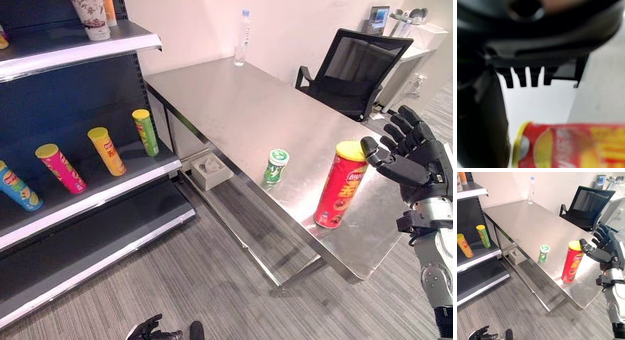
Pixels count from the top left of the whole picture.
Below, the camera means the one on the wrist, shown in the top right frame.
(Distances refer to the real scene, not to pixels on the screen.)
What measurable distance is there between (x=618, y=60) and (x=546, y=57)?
31.6 centimetres

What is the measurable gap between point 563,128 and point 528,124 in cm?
4.3

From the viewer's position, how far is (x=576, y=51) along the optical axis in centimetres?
6.6

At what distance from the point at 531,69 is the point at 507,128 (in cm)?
7.6

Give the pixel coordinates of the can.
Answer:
[579, 145]

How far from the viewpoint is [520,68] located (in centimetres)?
11.4

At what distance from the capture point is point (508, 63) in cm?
7.2

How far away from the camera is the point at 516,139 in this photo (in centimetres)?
11.1

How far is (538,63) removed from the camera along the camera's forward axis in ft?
0.241

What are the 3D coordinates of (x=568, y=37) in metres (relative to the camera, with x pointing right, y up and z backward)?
(0.014, 0.024, -0.057)

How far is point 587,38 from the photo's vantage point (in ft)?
0.197

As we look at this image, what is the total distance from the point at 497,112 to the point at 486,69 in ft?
0.113

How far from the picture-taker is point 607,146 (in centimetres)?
10.0

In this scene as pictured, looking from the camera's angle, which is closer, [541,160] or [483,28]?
[483,28]

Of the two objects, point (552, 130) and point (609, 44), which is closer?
point (552, 130)

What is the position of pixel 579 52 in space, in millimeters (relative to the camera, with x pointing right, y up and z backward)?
(23, 20, -69)

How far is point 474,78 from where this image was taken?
6.0cm

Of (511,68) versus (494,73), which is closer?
(494,73)
